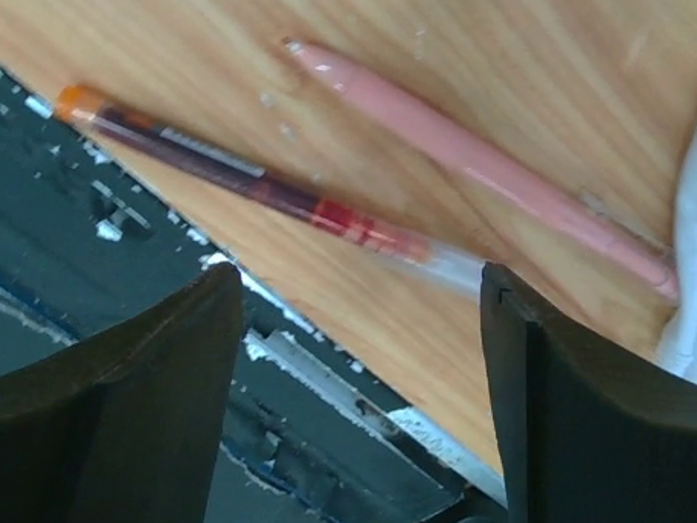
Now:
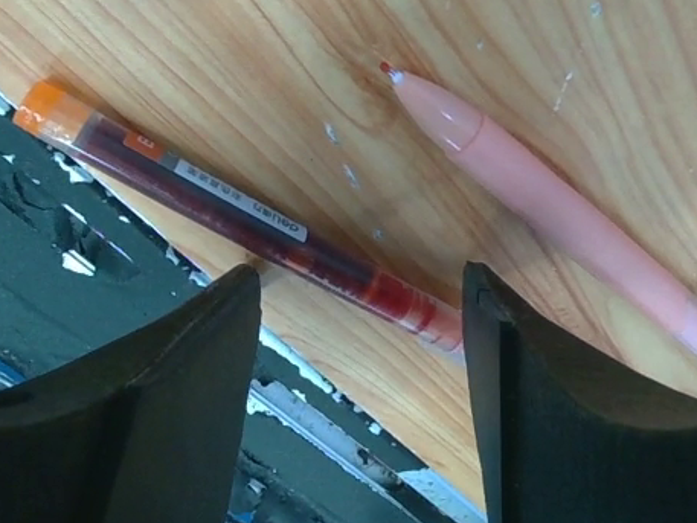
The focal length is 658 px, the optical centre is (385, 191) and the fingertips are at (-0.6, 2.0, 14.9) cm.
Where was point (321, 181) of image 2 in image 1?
[265, 136]
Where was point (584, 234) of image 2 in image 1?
[474, 160]
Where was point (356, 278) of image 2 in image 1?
[304, 203]
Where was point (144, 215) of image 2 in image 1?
[149, 185]
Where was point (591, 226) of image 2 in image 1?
[477, 153]
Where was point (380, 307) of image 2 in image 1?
[328, 219]
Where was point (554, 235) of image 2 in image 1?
[449, 163]
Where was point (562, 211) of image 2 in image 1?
[451, 143]
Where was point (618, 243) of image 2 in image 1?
[503, 165]
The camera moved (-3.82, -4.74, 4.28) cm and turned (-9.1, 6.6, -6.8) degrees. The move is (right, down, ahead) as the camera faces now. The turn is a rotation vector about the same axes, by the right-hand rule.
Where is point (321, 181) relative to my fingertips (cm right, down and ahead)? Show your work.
Same point in image 1: (265, 136)
Lens distortion: small
With the camera's turn undone = (265, 136) rotated by (9.1, -6.6, 6.8) degrees = (194, 6)
Parallax in y = 6 − 181 = -175 px
Pixels from centre = 6 − 191 = -185 px
Depth = (focal length × move down − pixels from centre × move ahead) / parallax = (658 × (-4.74) − (-185) × 4.28) / (-175) = (-3118.92 − (-791.8)) / (-175) = -2327.12 / (-175) = 13.3 cm
Right of the camera = (x − centre x) × depth / focal length = (321 − 385) × 13.3 / 658 = -1.3 cm
Down from the camera = (y − centre y) × depth / focal length = (181 − 191) × 13.3 / 658 = -0.2 cm
From the fingertips = (right, down, depth) − fingertips = (-1.3, -0.2, 13.3) − (-0.6, 2.0, 14.9) = (-0.7, -2.2, -1.6) cm
Is that point where the fingertips would close? no
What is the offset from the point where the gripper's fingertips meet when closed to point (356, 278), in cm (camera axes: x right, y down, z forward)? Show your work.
Same point in image 1: (304, 203)
Lens distortion: small
With the camera's turn undone = (304, 203) rotated by (9.1, -6.6, 6.8) degrees = (230, 82)
Parallax in y = 82 − 278 = -196 px
Pixels from centre = 82 − 191 = -109 px
Depth = (focal length × move down − pixels from centre × move ahead) / parallax = (658 × (-4.74) − (-109) × 4.28) / (-196) = (-3118.92 − (-466.52)) / (-196) = -2652.4 / (-196) = 13.5 cm
Right of the camera = (x − centre x) × depth / focal length = (356 − 385) × 13.5 / 658 = -0.6 cm
Down from the camera = (y − centre y) × depth / focal length = (278 − 191) × 13.5 / 658 = 1.8 cm
From the fingertips = (right, down, depth) − fingertips = (-0.6, 1.8, 13.5) − (-0.6, 2.0, 14.9) = (0.0, -0.2, -1.4) cm
Is that point where the fingertips would close? maybe
